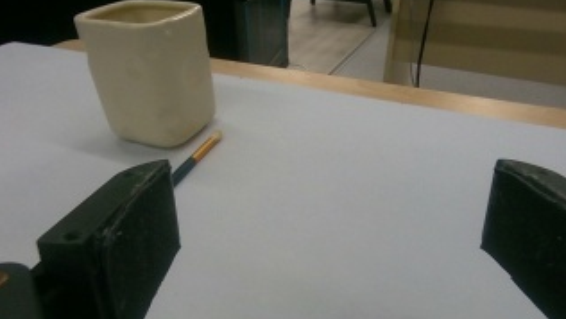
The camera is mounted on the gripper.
How far away from the viewer does the cup at (x=142, y=34) sit? (in mm) Leave out the unit. -> 286
Give me the width of the cup at (x=142, y=34), please. (in mm) Leave out the unit. -> 98
What's the real length of the cup at (x=142, y=34), longest dimension? (in mm) Leave out the unit. -> 138
